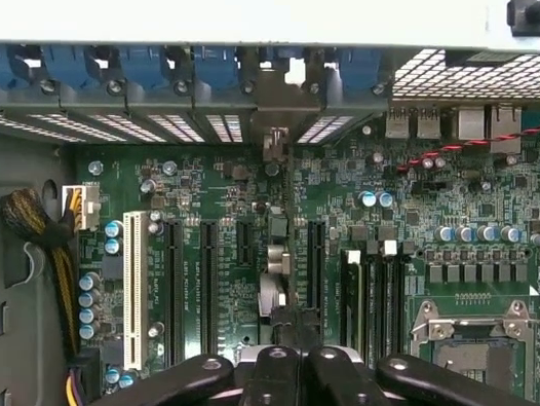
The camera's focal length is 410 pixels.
[INFO] deeper object, pixel (483, 61) vs pixel (399, 298): pixel (399, 298)
[INFO] deeper object, pixel (455, 192) vs pixel (23, 87): pixel (455, 192)
[INFO] pixel (285, 261) z-depth (millimetres): 220
